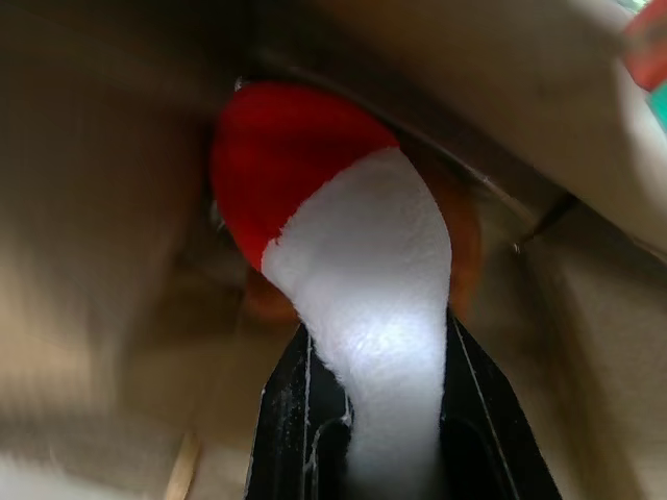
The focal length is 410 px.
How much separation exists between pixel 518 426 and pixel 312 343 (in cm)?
3.5

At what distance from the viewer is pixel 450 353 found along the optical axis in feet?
0.227

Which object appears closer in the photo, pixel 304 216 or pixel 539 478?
pixel 539 478

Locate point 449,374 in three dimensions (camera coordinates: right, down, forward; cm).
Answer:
(2.0, 2.0, 6.7)

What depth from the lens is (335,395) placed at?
6.5cm

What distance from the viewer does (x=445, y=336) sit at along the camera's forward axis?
2.78 inches

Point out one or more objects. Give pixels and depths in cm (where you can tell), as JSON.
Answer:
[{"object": "drumstick", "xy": [467, 244]}, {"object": "chicken", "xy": [355, 271], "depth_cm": 7.1}]

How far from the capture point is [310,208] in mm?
84

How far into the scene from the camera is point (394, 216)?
0.245 feet

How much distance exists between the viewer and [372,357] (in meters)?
0.066

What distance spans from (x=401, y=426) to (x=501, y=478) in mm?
15

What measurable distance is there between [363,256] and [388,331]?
14 mm

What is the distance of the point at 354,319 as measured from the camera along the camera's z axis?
6.8 centimetres

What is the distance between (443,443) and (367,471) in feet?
0.041

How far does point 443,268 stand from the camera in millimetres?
76

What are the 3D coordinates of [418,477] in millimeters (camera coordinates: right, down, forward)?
(13, 34, 61)
